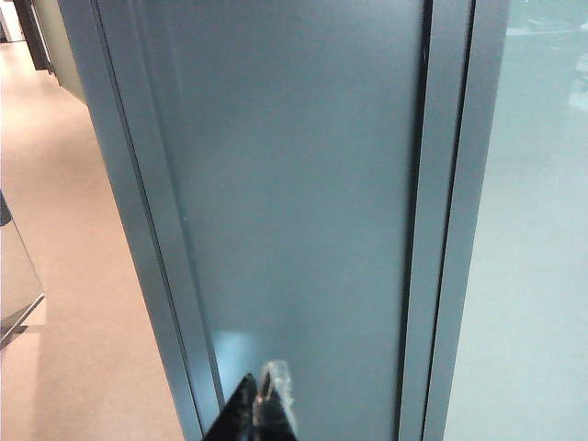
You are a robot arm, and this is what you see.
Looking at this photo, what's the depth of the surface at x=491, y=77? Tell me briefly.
About 298 millimeters.
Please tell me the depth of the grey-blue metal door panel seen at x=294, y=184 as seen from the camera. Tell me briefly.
Approximately 349 millimeters.
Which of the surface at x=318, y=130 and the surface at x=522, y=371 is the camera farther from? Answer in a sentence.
The surface at x=522, y=371 is farther.
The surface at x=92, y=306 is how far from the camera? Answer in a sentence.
I'd say 1660 millimeters.
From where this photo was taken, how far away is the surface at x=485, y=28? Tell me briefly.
284 millimeters or so.
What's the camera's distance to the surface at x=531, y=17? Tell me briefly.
Around 315 millimeters.
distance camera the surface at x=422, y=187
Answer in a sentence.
The depth is 340 millimeters.
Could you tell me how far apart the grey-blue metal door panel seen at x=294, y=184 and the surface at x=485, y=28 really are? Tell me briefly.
Around 176 millimeters.
